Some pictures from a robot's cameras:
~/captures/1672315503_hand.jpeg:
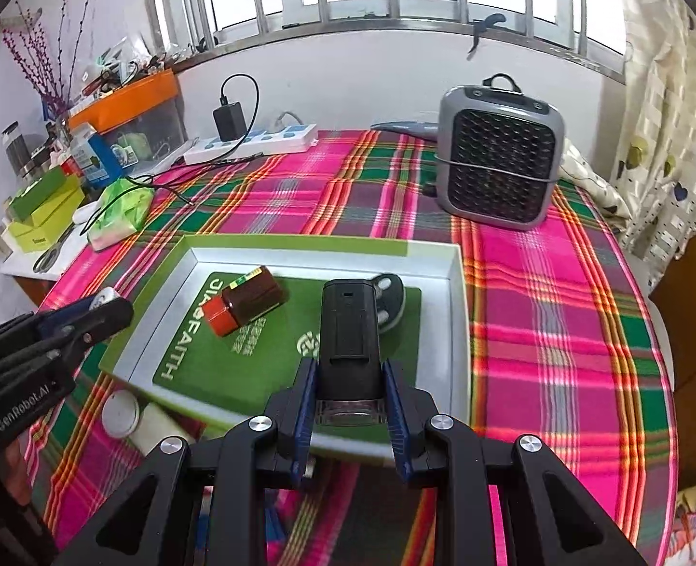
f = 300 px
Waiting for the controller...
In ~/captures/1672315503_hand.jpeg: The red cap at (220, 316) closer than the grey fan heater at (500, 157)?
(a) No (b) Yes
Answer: b
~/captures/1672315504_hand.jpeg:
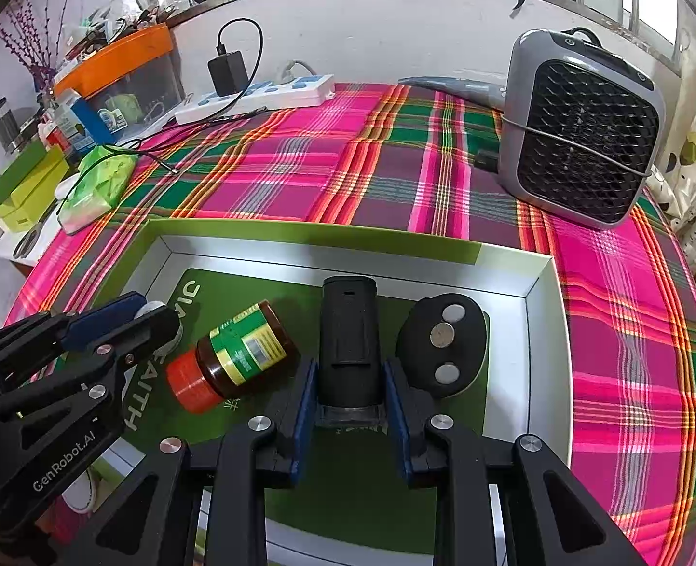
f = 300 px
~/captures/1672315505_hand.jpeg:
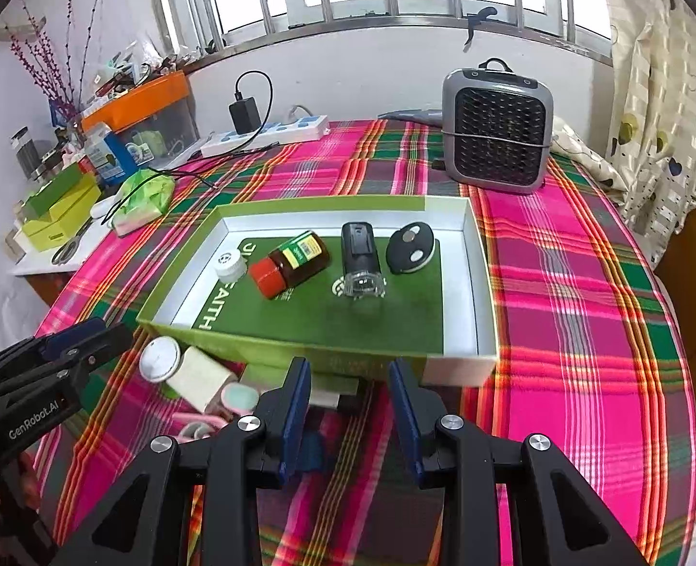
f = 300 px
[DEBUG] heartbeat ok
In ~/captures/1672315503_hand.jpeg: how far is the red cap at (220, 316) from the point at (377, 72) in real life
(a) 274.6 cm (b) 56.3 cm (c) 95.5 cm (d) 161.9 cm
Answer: b
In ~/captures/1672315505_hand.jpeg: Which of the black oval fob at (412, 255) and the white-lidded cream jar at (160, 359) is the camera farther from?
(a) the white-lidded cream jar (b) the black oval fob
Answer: b
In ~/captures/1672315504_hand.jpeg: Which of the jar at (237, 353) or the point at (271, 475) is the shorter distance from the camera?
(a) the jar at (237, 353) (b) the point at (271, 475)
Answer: b
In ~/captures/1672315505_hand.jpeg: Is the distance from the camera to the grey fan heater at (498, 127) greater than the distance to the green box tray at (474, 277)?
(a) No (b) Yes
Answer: b
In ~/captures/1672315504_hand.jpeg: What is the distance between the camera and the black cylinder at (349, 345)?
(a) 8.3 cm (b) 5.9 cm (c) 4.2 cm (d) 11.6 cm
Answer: d
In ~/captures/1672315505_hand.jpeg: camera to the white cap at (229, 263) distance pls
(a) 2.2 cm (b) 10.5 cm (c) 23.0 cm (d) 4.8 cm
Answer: c
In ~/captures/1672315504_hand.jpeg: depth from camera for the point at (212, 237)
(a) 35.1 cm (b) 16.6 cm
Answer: b
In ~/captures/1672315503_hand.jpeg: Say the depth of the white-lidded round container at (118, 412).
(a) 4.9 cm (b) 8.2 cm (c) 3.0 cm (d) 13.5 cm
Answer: d
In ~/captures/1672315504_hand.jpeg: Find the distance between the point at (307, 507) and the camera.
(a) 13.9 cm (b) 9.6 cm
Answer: b
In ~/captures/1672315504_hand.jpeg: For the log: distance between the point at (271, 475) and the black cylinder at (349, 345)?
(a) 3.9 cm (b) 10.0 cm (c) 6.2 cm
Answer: c
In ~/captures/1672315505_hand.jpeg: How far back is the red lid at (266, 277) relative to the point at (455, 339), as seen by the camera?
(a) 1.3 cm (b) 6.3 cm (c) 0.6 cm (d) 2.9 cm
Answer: d
